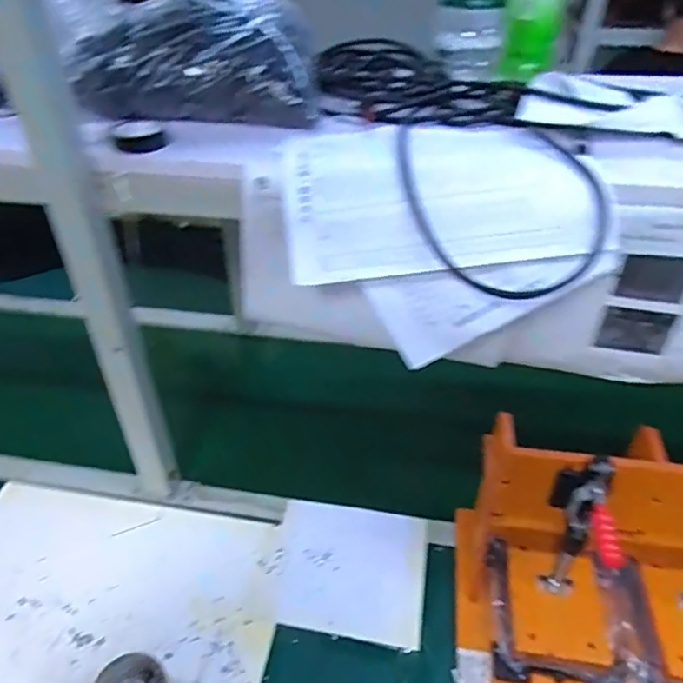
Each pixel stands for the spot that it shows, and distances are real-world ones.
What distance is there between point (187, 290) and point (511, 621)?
107.6 cm

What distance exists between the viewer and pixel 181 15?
0.670 metres

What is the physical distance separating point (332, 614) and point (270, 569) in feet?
0.358

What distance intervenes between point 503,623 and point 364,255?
0.475 metres

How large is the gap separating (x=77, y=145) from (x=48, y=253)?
0.889m

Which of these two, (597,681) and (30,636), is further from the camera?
(30,636)

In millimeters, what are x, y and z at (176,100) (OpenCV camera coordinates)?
(-188, -274, 674)

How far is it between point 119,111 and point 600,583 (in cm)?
82.3

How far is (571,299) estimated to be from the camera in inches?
24.40

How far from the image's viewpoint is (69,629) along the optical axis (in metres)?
0.742

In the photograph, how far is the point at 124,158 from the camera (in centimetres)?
62.6

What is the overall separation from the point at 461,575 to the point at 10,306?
1182mm

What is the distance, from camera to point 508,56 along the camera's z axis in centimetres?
76.5

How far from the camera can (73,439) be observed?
1274 mm

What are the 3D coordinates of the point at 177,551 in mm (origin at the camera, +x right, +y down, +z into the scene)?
(-238, 304, 841)

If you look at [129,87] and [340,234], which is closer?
[340,234]

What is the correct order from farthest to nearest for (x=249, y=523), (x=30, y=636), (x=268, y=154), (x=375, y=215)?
(x=249, y=523)
(x=30, y=636)
(x=268, y=154)
(x=375, y=215)

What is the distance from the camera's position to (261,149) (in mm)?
638

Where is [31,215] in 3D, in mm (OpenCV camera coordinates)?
(-689, -279, 1296)

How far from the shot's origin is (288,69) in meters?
0.654

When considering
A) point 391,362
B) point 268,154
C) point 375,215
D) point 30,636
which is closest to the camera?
point 375,215

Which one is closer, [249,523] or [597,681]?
[597,681]

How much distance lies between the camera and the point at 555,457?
25.90 inches
